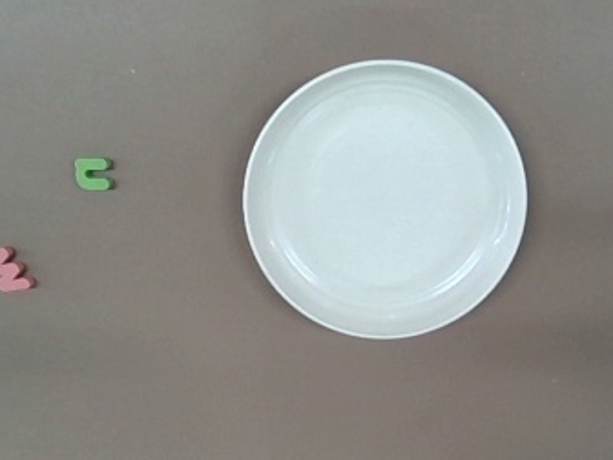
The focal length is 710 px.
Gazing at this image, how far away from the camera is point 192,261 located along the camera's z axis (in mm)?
545

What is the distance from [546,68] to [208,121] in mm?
239

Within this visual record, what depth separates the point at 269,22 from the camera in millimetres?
499

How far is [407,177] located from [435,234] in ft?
0.154

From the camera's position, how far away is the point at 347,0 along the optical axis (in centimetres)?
49.0

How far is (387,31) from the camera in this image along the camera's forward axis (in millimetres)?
492

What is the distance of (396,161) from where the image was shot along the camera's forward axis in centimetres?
50.8

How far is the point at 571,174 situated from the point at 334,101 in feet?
0.583

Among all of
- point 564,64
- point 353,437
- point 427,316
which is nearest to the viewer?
point 564,64

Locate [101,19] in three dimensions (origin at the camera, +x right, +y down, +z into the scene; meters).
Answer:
(-0.141, -0.145, 0.509)

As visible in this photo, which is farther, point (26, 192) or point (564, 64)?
point (26, 192)

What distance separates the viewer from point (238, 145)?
20.49 inches

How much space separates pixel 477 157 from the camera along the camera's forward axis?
496mm

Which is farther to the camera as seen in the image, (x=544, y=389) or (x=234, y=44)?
(x=544, y=389)

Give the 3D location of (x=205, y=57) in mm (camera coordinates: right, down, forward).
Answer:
(-70, -119, 509)

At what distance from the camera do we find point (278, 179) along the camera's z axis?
0.514m

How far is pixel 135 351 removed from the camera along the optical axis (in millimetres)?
568

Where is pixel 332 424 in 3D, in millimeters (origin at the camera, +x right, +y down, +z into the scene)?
(22, 159, 566)

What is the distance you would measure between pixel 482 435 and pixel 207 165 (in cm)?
30.4

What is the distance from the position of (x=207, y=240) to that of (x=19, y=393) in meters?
0.211

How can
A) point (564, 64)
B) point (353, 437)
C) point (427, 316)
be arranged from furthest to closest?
point (353, 437) → point (427, 316) → point (564, 64)

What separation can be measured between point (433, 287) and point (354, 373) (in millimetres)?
95

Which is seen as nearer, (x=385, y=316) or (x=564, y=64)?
(x=564, y=64)
